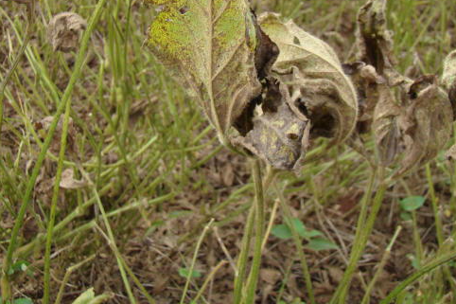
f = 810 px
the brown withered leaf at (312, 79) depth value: 379 millimetres
